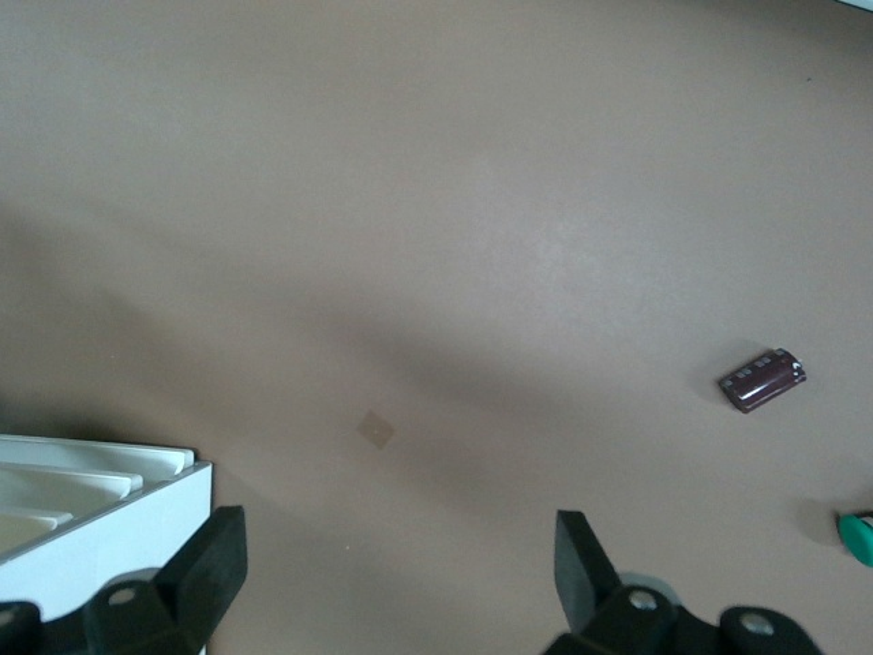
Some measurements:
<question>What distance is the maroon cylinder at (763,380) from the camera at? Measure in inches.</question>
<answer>Maybe 15.6in.</answer>
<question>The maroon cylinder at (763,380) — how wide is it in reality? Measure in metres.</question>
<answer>About 0.032m across.</answer>
